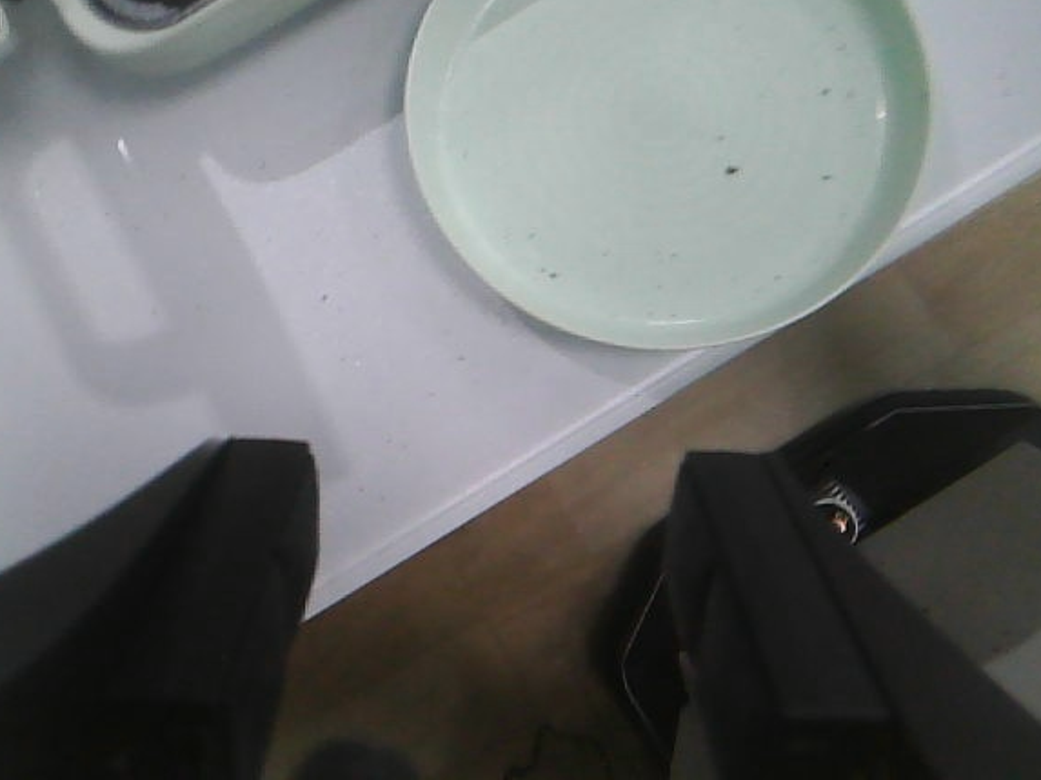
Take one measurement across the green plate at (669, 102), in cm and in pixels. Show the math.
Physical size ≈ 18.2 cm
Opposite edges: (407, 128), (927, 128)
Apparent size = 927 - 407 = 520 px
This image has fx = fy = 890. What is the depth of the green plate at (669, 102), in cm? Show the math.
Depth = focal length · physical size / apparent size = 890 · 18.2 / 520 = 31.1 cm
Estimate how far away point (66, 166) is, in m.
0.367
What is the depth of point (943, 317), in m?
1.054
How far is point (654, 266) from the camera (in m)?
0.325
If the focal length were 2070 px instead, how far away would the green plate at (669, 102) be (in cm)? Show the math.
Depth = focal length · physical size / apparent size = 2070 · 18.2 / 520 = 72.5 cm
